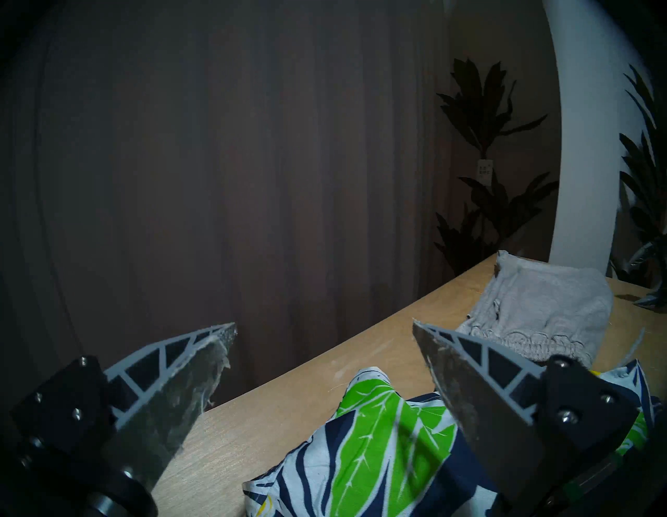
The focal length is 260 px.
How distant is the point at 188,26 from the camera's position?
54.8cm

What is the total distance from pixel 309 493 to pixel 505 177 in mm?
1490

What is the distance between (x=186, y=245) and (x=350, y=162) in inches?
25.36

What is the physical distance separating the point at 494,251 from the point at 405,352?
119.7 centimetres

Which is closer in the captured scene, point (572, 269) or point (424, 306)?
point (424, 306)

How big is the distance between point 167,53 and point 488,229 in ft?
4.881

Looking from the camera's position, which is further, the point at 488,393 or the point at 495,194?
the point at 495,194

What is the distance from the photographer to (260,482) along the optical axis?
13.3 centimetres

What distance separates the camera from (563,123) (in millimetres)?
661

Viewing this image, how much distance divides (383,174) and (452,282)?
26.50 inches

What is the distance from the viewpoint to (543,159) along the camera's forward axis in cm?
104.5

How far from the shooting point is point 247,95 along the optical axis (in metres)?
0.691

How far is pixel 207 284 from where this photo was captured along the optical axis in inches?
29.12

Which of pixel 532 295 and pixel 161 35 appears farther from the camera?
pixel 161 35

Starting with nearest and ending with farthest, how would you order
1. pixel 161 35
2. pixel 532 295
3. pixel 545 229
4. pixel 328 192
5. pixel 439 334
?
pixel 439 334
pixel 532 295
pixel 161 35
pixel 328 192
pixel 545 229

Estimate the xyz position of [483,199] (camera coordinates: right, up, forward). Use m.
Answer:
(0.727, 0.271, 1.126)

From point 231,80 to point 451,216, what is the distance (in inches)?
49.87

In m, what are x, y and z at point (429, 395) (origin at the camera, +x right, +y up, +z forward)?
(0.097, -0.133, 0.228)

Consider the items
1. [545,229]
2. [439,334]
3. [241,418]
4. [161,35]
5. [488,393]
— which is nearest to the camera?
[488,393]

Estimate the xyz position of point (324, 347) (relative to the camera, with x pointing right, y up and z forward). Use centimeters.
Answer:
(-1.6, -39.3, 108.9)

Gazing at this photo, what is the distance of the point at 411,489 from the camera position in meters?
0.114

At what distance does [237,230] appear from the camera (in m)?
0.764

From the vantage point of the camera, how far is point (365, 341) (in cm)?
36.5
